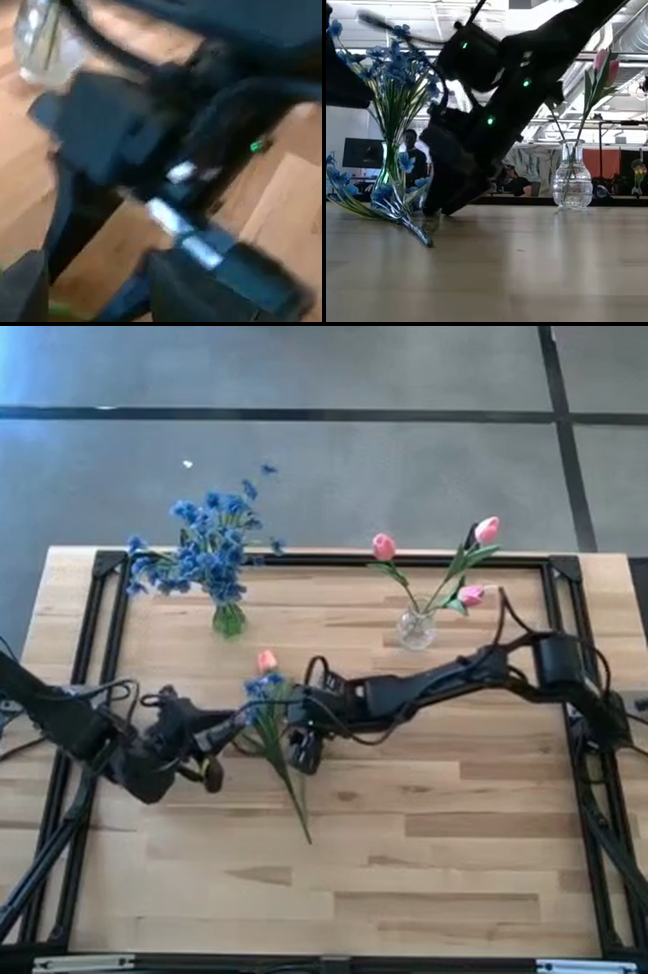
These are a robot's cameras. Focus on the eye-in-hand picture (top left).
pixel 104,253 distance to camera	30.1 cm
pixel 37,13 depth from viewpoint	42.3 cm
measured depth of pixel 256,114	22.2 cm
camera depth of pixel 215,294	8.3 cm
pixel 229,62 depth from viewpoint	21.6 cm
